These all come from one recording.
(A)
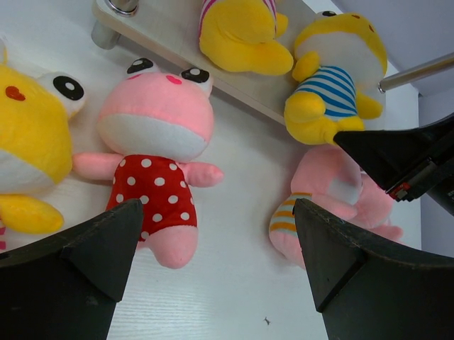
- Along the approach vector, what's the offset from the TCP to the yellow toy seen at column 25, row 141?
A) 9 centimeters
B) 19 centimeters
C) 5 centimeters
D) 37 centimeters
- C) 5 centimeters
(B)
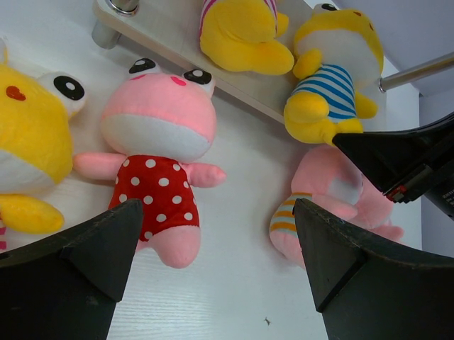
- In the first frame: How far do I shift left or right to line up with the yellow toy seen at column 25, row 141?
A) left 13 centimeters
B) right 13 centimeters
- A) left 13 centimeters
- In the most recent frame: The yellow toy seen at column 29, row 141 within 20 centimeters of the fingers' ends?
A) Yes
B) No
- A) Yes
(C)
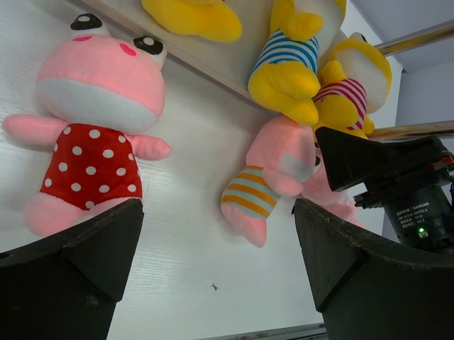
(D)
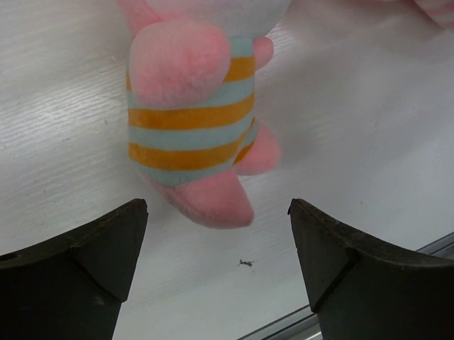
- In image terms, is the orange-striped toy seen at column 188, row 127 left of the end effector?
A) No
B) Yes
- B) Yes
